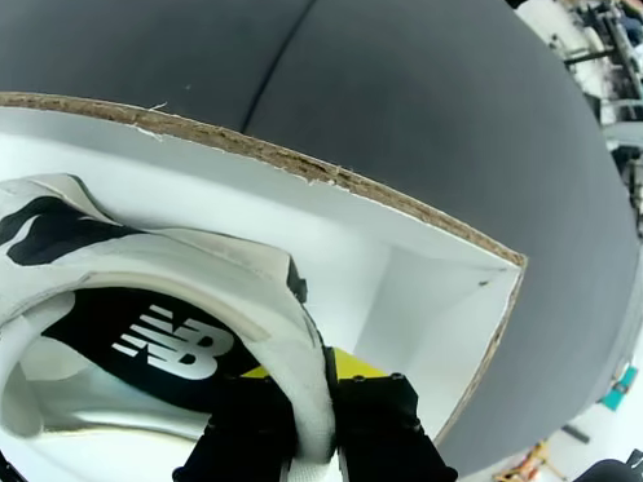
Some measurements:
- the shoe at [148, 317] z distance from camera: 10.4 cm
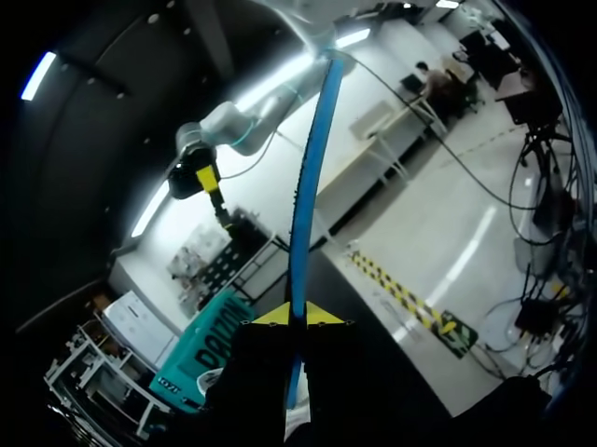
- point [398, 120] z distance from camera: 246.6 cm
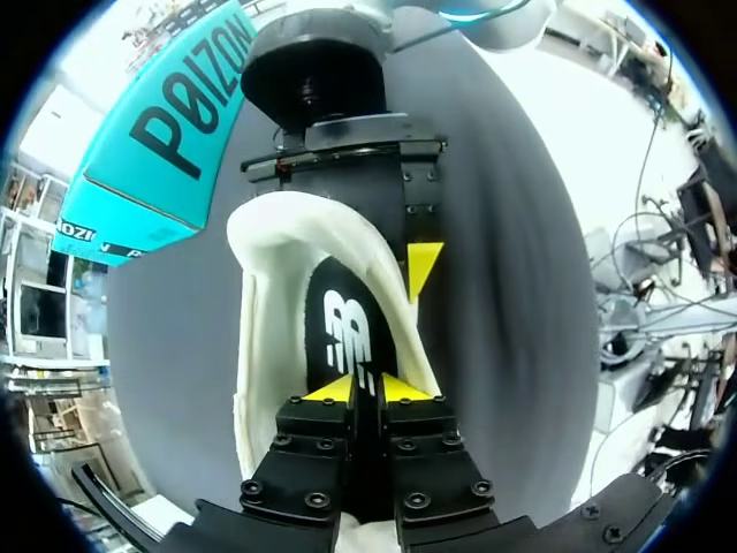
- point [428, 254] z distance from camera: 13.1 cm
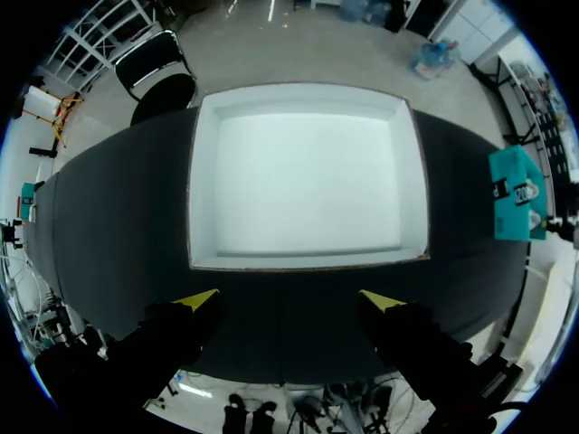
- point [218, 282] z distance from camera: 35.1 cm
